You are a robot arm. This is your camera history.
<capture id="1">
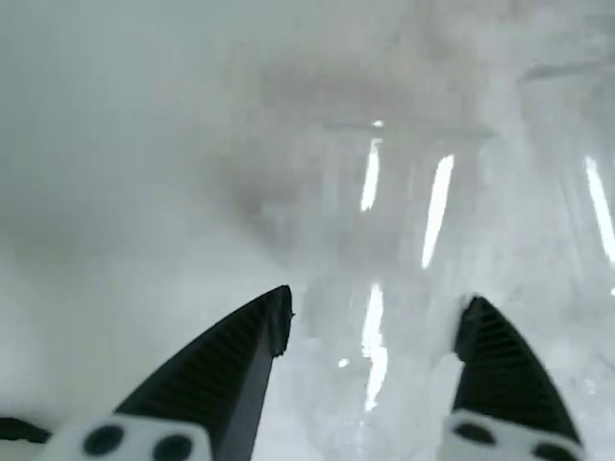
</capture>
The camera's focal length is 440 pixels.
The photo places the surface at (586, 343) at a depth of 0.17 meters.
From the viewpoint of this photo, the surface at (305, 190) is 0.14 meters away.
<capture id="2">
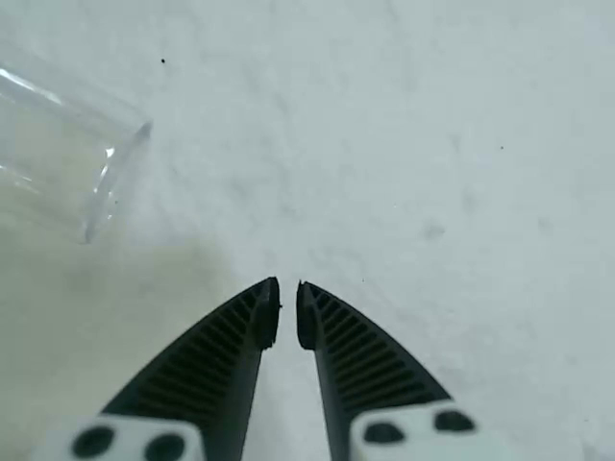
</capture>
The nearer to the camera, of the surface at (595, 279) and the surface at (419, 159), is the surface at (419, 159).
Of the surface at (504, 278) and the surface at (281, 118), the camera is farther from the surface at (504, 278).
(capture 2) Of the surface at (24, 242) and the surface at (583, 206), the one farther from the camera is the surface at (583, 206).
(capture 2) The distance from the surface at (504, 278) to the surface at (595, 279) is 0.05 meters.
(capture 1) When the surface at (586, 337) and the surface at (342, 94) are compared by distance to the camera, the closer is the surface at (342, 94).
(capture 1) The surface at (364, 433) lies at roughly 0.17 meters from the camera.
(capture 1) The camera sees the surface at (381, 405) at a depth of 0.17 meters.
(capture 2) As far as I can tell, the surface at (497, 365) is 0.20 meters from the camera.
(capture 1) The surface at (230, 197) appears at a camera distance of 0.14 meters.
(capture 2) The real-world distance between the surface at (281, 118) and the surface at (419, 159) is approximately 0.06 meters.
